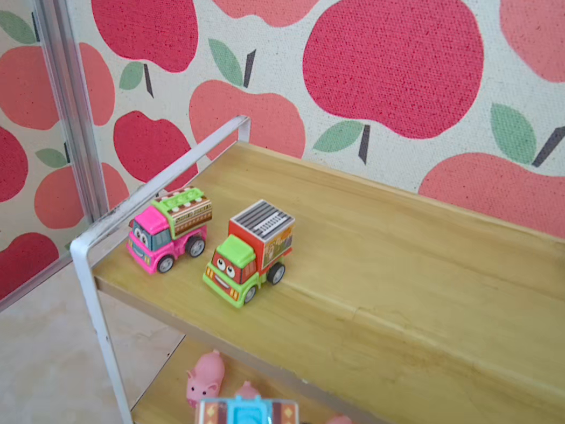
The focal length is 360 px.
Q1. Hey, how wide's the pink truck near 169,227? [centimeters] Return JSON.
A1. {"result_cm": 3.4}

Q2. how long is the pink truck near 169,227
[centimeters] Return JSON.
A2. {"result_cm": 5.4}

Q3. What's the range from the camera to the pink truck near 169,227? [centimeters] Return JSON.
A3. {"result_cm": 20.7}

